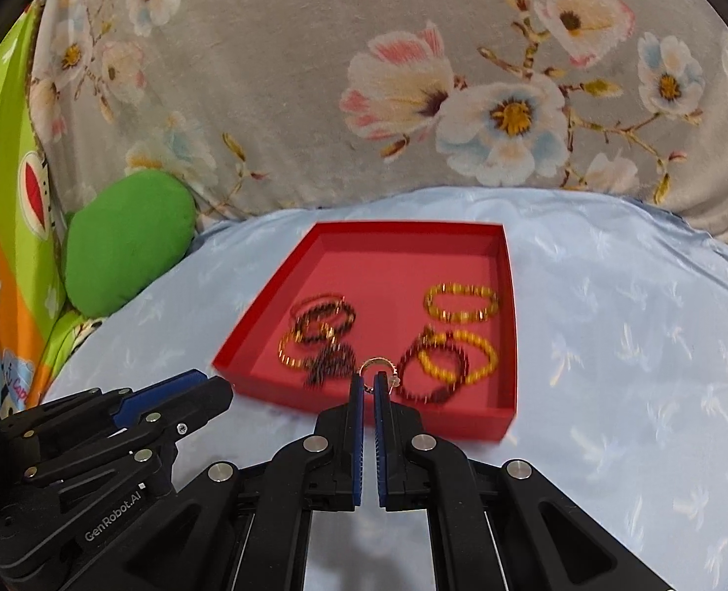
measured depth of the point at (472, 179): 0.478 metres
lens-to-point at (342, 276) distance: 0.378 metres
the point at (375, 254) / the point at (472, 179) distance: 0.239 metres
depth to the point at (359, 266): 0.387 metres
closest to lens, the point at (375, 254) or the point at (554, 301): the point at (554, 301)
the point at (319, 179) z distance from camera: 0.529 metres
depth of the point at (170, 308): 0.393 metres
